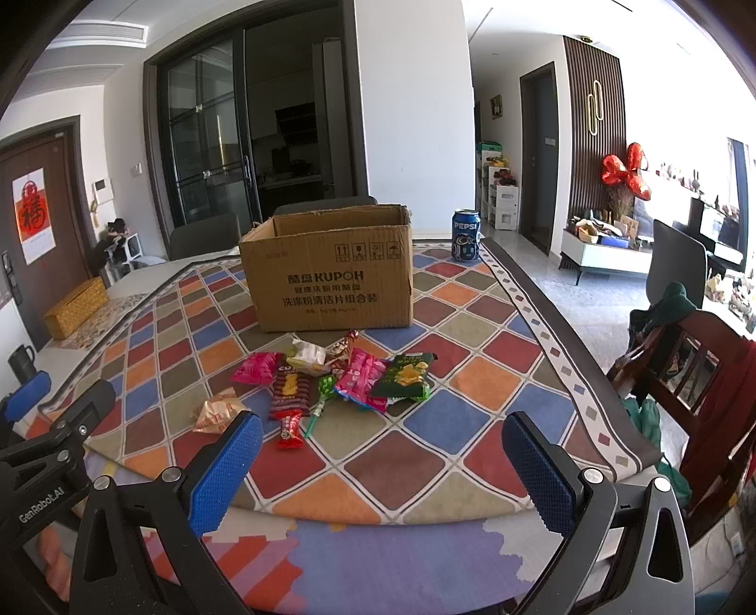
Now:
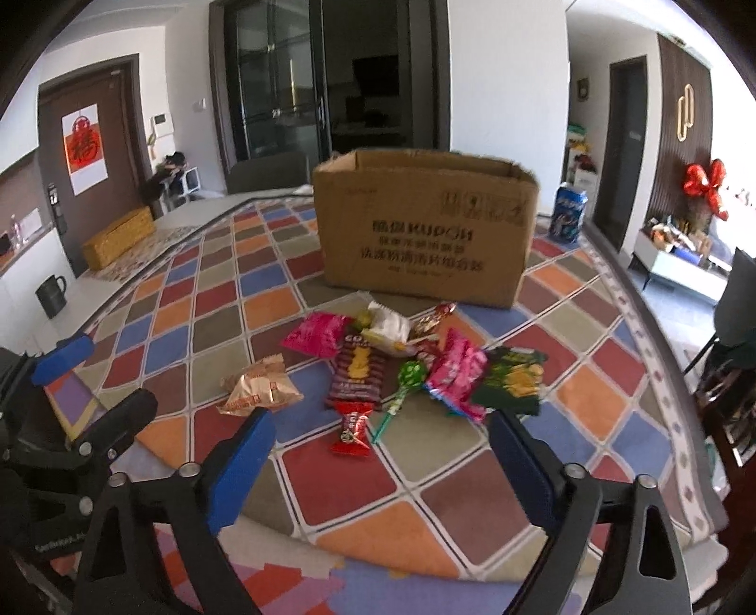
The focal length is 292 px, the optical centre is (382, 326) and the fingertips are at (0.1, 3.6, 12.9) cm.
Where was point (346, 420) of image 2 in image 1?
[283, 422]
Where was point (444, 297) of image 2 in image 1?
[354, 327]
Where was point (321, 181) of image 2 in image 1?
[244, 250]
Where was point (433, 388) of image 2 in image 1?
[341, 390]
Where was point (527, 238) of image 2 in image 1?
[408, 268]
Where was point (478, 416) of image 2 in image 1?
[382, 407]
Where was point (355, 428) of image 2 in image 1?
[289, 427]
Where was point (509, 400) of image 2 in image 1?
[398, 389]
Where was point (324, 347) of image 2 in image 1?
[263, 376]
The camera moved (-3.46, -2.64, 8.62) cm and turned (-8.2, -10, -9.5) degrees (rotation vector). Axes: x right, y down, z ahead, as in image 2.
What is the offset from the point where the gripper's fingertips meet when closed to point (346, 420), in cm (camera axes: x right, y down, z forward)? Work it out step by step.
In image 1: (283, 422)
Lens distortion: too large to triangulate
Depth by eye ≈ 20.6 cm
Right of the camera ≈ -2.6 cm
Down from the camera ≈ 6.9 cm
From the fingertips = (right, down, depth) - fingertips = (-2.6, 6.9, 20.6) - (0.1, 3.6, 12.9) = (-2.7, 3.3, 7.7) cm
Would closing now pinch that exact spot? no
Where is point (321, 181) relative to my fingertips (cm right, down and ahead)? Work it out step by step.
In image 1: (244, 250)
Lens distortion: too large to triangulate
Depth by eye ≈ 27.3 cm
Right of the camera ≈ -6.4 cm
Down from the camera ≈ -15.0 cm
From the fingertips = (right, down, depth) - fingertips = (-6.4, -15.0, 27.3) - (0.1, 3.6, 12.9) = (-6.5, -18.6, 14.4) cm
Would closing now pinch that exact spot? no
